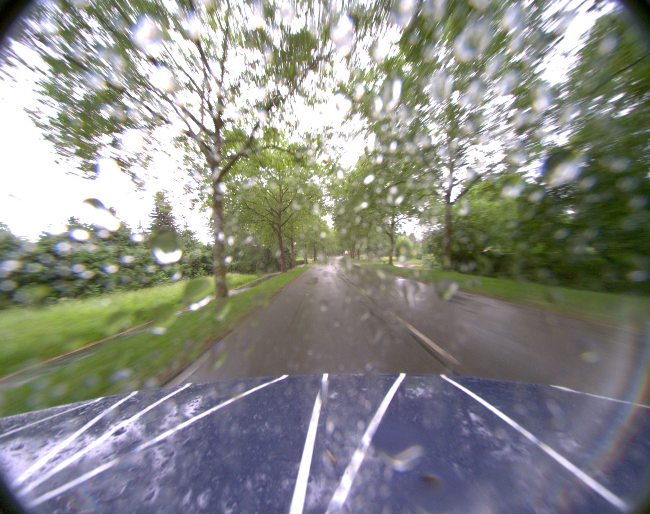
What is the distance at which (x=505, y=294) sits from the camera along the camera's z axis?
7516mm

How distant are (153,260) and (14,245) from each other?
9.93 m

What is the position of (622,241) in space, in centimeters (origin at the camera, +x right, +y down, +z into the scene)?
(1406, -85, 1083)

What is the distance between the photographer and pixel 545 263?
61.2 feet

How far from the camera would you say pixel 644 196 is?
12.0 metres

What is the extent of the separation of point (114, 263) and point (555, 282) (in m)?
35.3

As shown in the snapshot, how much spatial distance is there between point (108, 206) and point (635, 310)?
37.7m

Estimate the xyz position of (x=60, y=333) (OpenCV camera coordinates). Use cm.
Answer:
(-1090, 302, 938)

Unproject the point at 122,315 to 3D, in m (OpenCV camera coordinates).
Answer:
(-11.06, 3.04, 12.39)

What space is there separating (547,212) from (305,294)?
16.4 metres

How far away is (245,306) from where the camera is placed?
7.80m

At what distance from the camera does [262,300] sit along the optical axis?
8.74 metres

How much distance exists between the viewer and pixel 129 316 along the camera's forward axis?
12.1 m

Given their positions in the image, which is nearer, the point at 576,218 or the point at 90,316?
the point at 90,316

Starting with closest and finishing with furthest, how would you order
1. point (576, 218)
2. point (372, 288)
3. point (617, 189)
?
point (372, 288) → point (617, 189) → point (576, 218)

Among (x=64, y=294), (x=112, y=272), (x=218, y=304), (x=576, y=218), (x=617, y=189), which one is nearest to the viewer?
(x=218, y=304)

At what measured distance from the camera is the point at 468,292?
8.80m

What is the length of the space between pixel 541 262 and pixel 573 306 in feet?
42.7

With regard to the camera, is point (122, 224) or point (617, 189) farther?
point (122, 224)

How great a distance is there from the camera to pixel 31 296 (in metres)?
15.2

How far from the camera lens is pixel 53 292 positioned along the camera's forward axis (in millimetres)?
16619

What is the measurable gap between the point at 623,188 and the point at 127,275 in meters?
38.2

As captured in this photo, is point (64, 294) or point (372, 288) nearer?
point (372, 288)
